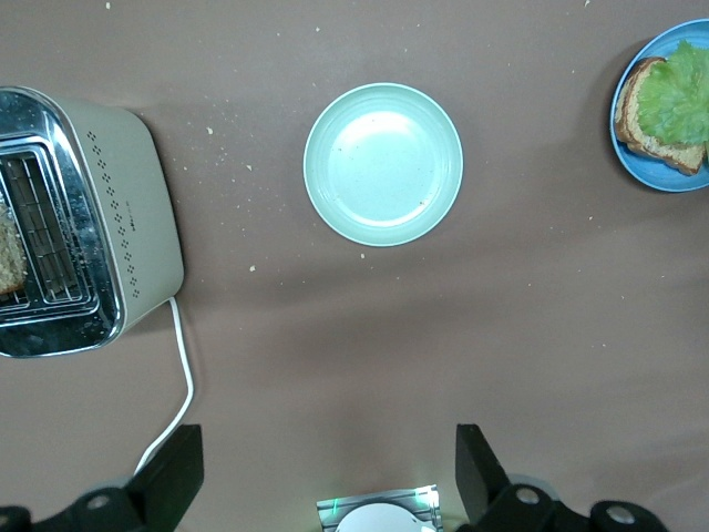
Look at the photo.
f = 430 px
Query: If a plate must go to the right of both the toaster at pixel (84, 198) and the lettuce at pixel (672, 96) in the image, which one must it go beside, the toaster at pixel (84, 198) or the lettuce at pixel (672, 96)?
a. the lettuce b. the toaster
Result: a
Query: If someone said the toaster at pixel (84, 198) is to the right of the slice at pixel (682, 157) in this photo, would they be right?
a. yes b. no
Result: b
